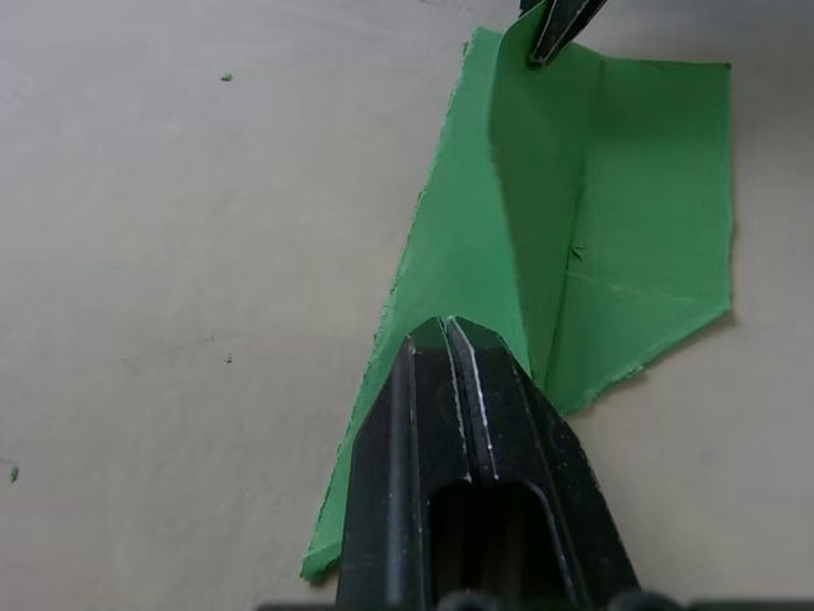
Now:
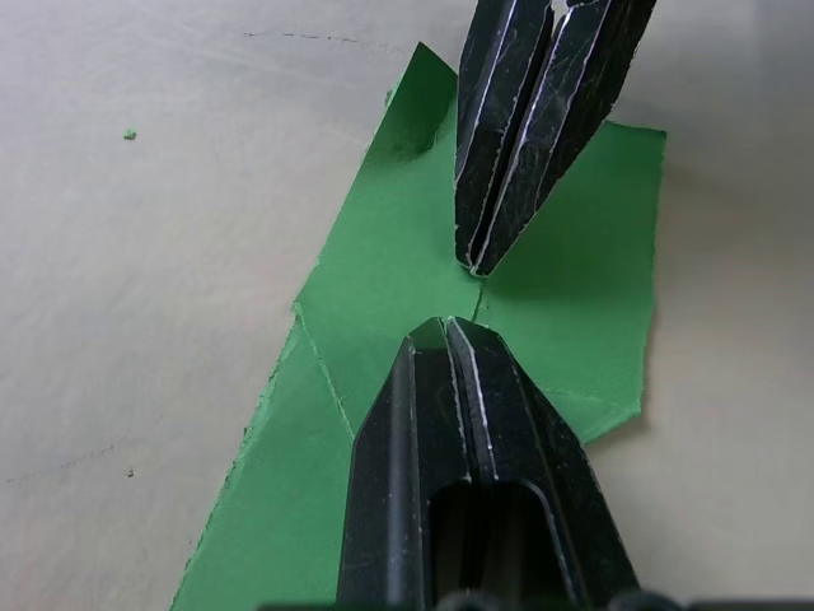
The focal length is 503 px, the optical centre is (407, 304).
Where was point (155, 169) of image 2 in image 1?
[250, 107]
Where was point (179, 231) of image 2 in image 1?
[273, 158]
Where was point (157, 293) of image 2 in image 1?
[254, 210]
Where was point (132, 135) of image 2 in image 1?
[229, 77]
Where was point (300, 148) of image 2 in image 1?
[381, 92]
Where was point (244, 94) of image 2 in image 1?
[329, 45]
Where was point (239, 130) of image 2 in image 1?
[325, 75]
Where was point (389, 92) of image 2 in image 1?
[466, 43]
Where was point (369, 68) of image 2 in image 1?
[443, 24]
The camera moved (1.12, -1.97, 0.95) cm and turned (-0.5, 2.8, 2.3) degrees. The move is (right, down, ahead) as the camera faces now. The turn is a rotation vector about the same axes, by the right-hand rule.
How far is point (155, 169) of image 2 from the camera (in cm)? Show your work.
In image 1: (250, 107)
Lens distortion: small
Corrected for the turn = (250, 107) rotated by (0.5, -2.8, -2.3) degrees = (214, 106)
Parallax in y = 106 - 169 = -63 px
Pixels from centre = 106 - 304 = -198 px
Depth = (focal length * move down - pixels from centre * move ahead) / parallax = (503 * (-1.97) - (-198) * 0.95) / (-63) = (-990.91 - (-188.1)) / (-63) = -802.81 / (-63) = 12.7 cm
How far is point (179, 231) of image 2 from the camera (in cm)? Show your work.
In image 1: (273, 158)
Lens distortion: small
Corrected for the turn = (273, 158) rotated by (0.5, -2.8, -2.3) degrees = (240, 157)
Parallax in y = 157 - 231 = -74 px
Pixels from centre = 157 - 304 = -147 px
Depth = (focal length * move down - pixels from centre * move ahead) / parallax = (503 * (-1.97) - (-147) * 0.95) / (-74) = (-990.91 - (-139.65)) / (-74) = -851.26 / (-74) = 11.5 cm
